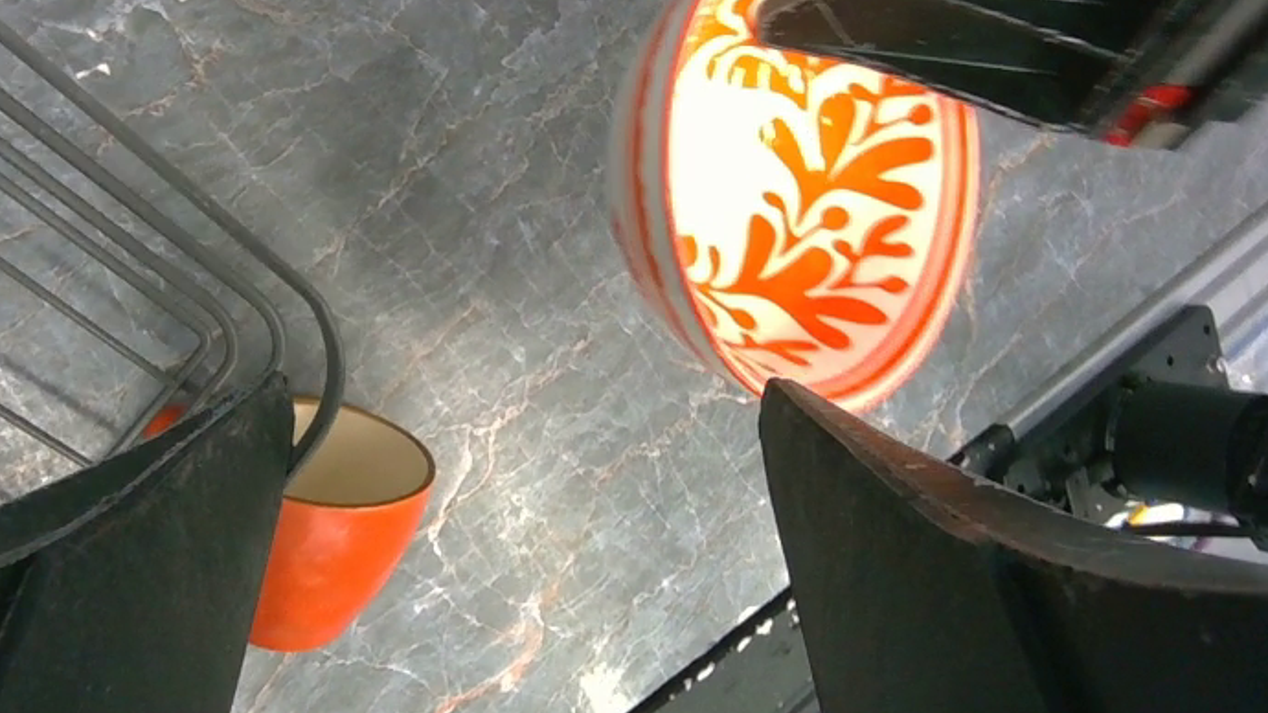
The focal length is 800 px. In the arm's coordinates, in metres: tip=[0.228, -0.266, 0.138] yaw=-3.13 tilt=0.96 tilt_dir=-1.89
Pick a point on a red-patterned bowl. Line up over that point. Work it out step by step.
Red-patterned bowl: pixel (789, 160)
Where the gripper would land: (379, 361)
Offset right in the image ~ 0.098 m
Offset up in the image ~ 0.059 m
Image right, in the arm's axes = (cos(yaw), sin(yaw)) = (cos(-3.13), sin(-3.13)) = (-1.000, -0.012)
Image up, in the arm's axes = (-sin(yaw), cos(yaw)) = (0.012, -1.000)
Move = offset right * image right + offset up * image up = 0.098 * (-1.000, -0.012) + 0.059 * (0.012, -1.000) = (-0.097, -0.060) m
Target = tip + move = (0.228, -0.266) + (-0.097, -0.060) = (0.131, -0.326) m
Distance to move = sqrt((-0.097)**2 + (-0.060)**2) = 0.114 m
Already lined up (within 0.02 m)? 0.114 >= 0.02, so no
